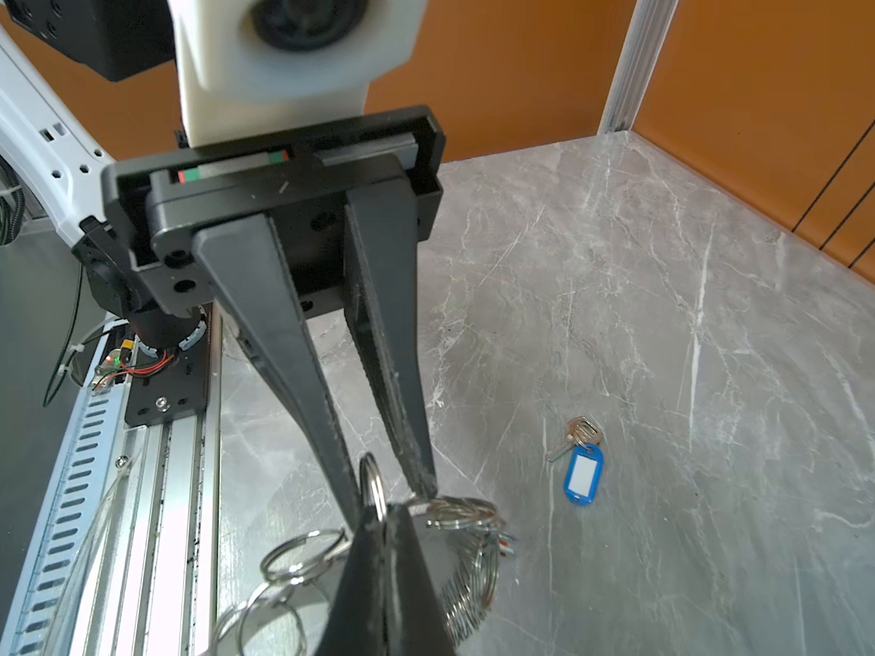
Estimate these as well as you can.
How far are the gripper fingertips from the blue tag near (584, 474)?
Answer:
Approximately 29.3 cm
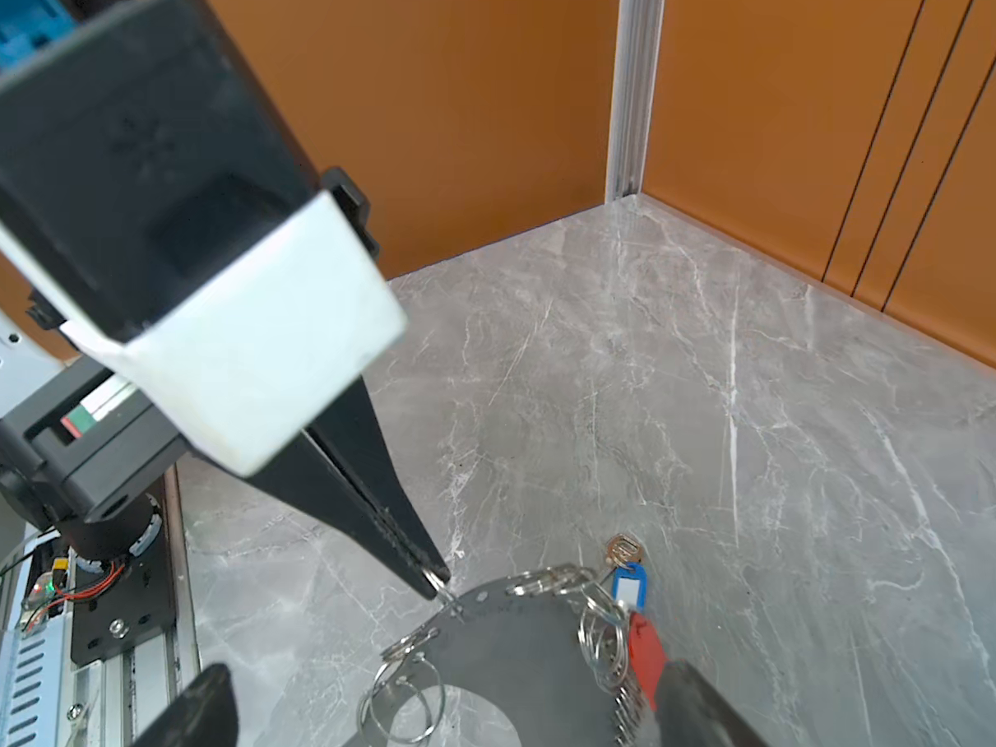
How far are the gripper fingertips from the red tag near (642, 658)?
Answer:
Approximately 5.1 cm
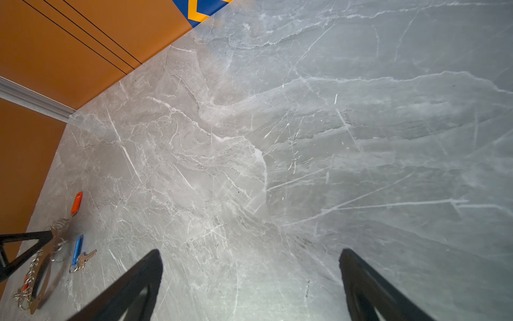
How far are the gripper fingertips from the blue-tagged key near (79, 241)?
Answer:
Approximately 43.5 cm
